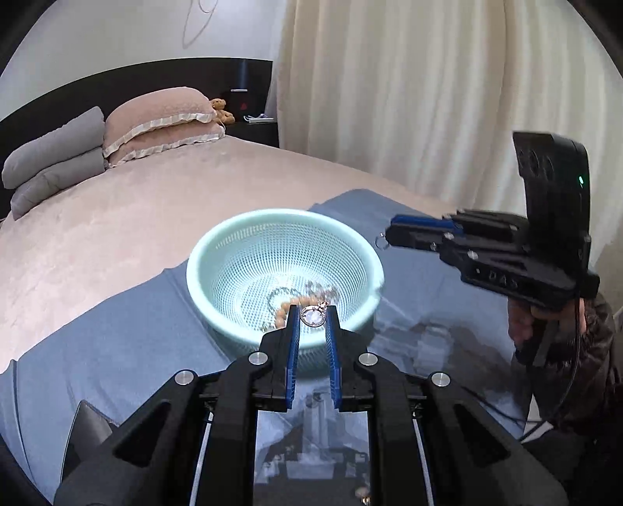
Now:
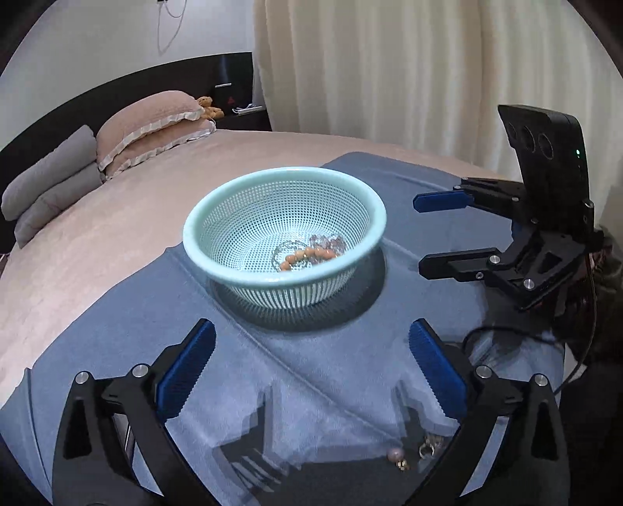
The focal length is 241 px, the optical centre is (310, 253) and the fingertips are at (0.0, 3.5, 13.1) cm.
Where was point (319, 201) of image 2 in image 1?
[319, 248]
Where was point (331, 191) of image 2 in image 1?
[332, 241]
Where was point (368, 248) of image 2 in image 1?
[362, 320]
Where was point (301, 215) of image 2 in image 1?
[301, 258]
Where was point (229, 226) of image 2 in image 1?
[230, 261]
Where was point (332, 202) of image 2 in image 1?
[332, 251]
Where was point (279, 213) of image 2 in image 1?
[279, 252]
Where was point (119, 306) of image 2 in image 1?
[114, 320]
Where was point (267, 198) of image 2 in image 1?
[270, 237]
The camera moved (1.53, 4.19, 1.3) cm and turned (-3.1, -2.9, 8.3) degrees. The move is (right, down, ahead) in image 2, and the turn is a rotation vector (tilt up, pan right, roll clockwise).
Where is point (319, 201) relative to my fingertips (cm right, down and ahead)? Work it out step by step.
Same point in image 1: (319, 248)
Lens distortion: small
Without the rotation = (319, 248) rotated by (3.1, 2.9, -8.3) degrees = (329, 233)
Shift in y = 233 − 201 = 32 px
Pixels from centre = 233 − 253 = -20 px
Depth = (focal length × move down − pixels from centre × move ahead) / shift = (241 × 4.19 − (-20) × 1.3) / 32 = (1009.79 − (-26)) / 32 = 1035.79 / 32 = 32.4 cm
Right of the camera = (x − centre x) × depth / focal length = (319 − 310) × 32.4 / 241 = 1.2 cm
Down from the camera = (y − centre y) × depth / focal length = (201 − 253) × 32.4 / 241 = -7.0 cm
Offset = (right, down, depth) − fingertips = (1.2, -7.0, 32.4) − (0.0, 3.5, 13.1) = (1.2, -10.5, 19.3) cm
Is that point where the fingertips would close? no
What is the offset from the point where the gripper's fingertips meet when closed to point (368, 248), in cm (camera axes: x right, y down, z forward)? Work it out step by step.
Same point in image 1: (362, 320)
Lens distortion: small
Without the rotation = (362, 320) rotated by (3.1, 2.9, -8.3) degrees = (382, 298)
Shift in y = 298 − 248 = 50 px
Pixels from centre = 298 − 253 = 45 px
Depth = (focal length × move down − pixels from centre × move ahead) / shift = (241 × 4.19 − 45 × 1.3) / 50 = (1009.79 − 58.5) / 50 = 951.29 / 50 = 19.0 cm
Right of the camera = (x − centre x) × depth / focal length = (368 − 310) × 19.0 / 241 = 4.6 cm
Down from the camera = (y − centre y) × depth / focal length = (248 − 253) × 19.0 / 241 = -0.4 cm
Offset = (right, down, depth) − fingertips = (4.6, -0.4, 19.0) − (0.0, 3.5, 13.1) = (4.6, -3.9, 5.9) cm
Is that point where the fingertips would close? no
